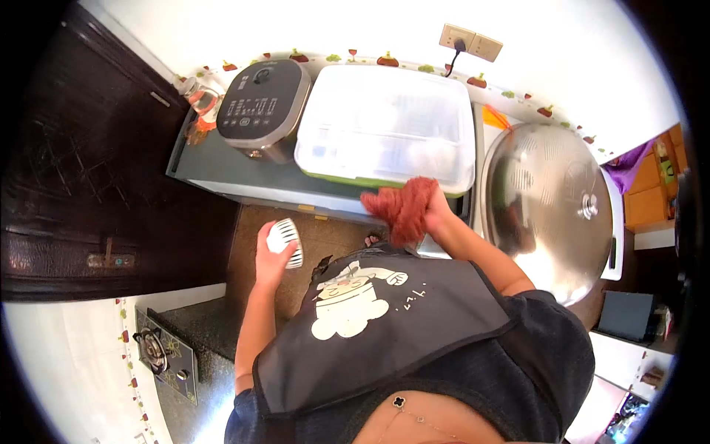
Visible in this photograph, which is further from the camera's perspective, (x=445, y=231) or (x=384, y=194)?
(x=384, y=194)

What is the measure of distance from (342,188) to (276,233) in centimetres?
42.8

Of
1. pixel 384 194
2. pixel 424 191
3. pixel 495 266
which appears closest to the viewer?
pixel 495 266

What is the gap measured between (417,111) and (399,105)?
0.065 metres

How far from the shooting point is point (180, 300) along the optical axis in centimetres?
117.7

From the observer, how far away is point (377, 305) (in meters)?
0.238

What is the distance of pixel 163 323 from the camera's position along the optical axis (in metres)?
0.766

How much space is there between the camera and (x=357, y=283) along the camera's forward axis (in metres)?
0.281

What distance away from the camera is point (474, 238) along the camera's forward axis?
386 millimetres

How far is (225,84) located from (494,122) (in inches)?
42.46

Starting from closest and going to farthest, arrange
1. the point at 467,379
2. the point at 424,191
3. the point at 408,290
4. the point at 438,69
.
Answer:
the point at 467,379, the point at 408,290, the point at 424,191, the point at 438,69

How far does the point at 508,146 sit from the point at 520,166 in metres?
0.131

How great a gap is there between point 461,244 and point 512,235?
261 millimetres

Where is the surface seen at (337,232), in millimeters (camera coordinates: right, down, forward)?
(-62, 30, 1573)

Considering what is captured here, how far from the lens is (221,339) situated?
3.038 feet

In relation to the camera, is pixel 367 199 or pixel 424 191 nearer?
pixel 424 191

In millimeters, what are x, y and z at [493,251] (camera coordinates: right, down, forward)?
(283, 44, 370)

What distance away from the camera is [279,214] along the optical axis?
161.0 cm

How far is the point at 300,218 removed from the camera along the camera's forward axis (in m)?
1.613

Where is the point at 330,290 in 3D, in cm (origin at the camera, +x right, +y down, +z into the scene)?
(-2.0, 8.0, 28.6)

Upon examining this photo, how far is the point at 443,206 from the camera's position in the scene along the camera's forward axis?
41.8cm

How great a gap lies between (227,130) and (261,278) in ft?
1.402

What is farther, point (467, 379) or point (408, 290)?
point (408, 290)
